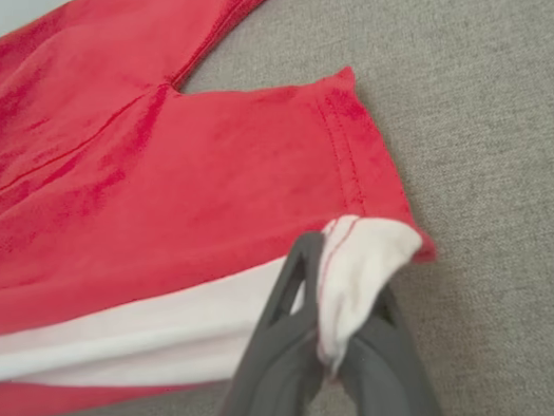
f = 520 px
* **the point at (422, 281) distance from viewpoint (metres):** 0.151
* **farther object (the point at (531, 410) | the point at (177, 289)):** point at (177, 289)
* **the point at (439, 129) vs the point at (202, 181) nearer camera:** point at (439, 129)
* **the point at (422, 281)–the point at (202, 181) distance (metres):** 0.103
* **real distance the point at (322, 55) to the point at (177, 289) (metres):** 0.121
* **camera proximity the point at (322, 55) vs the point at (479, 182):** point at (479, 182)
